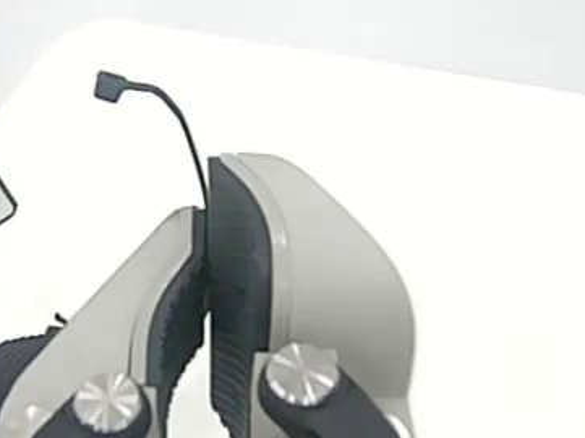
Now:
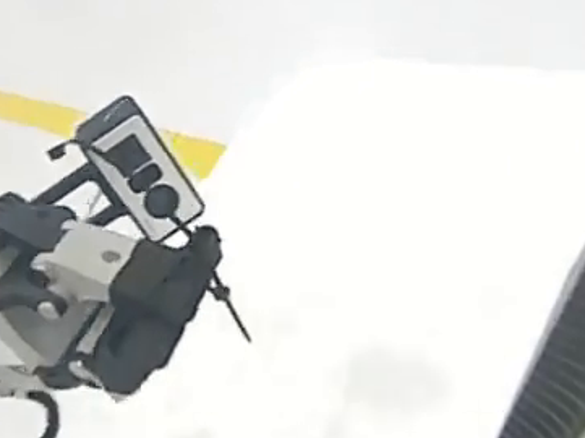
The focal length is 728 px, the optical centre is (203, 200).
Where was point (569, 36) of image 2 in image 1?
[315, 21]
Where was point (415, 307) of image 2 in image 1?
hidden
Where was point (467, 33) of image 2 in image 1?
[224, 7]
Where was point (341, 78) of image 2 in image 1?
[130, 40]
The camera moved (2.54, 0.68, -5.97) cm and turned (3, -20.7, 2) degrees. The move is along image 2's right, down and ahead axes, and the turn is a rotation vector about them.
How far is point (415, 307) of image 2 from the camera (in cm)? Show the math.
In image 1: hidden, so can't triangulate
Estimated depth ≈ 42.0 cm
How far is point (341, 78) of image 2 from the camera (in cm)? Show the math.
In image 1: (130, 40)
Lens distortion: small
Corrected for the turn = (130, 40) rotated by (-3, 20.7, -2) degrees = (392, 74)
Disparity in x = 392 − 341 = 51 px
Pixels from centre = 392 − 203 = 189 px
Depth = (focal length × move right − pixels from centre × move ahead) ÷ disparity = (728 × 2.54 − 189 × (-5.97)) ÷ 51 = (1849.12 − (-1128.33)) ÷ 51 = 2977.45 ÷ 51 = 58.4 cm
